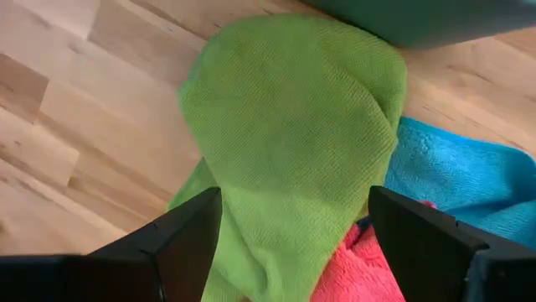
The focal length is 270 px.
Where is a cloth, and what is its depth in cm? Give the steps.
Location: (293, 91)
Endpoints: (202, 153), (386, 169)
Size in pixels = sqrt((386 - 202)^2 + (169 - 153)^2) = 185 px
Actual size: about 11.9 cm
Distance from the camera = focal length * actual size / size in pixels = 270 * 11.9 / 185 = 17.4 cm
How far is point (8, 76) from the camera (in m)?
0.234
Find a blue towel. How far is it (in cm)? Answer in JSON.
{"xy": [464, 173], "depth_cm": 18.3}
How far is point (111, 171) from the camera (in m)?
0.232
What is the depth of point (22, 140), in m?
0.239
